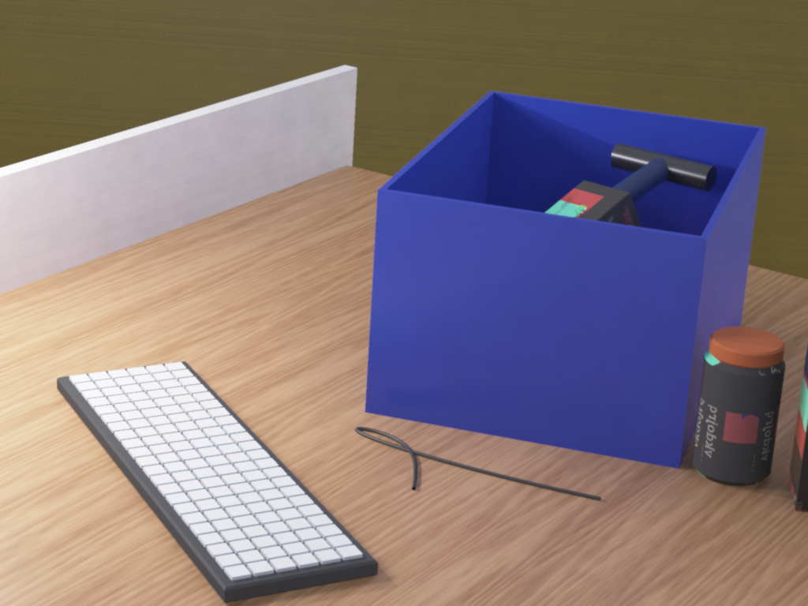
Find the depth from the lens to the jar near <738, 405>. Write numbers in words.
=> Six feet.
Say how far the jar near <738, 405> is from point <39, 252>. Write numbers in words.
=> Three feet.
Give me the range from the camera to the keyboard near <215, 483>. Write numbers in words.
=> Five feet.
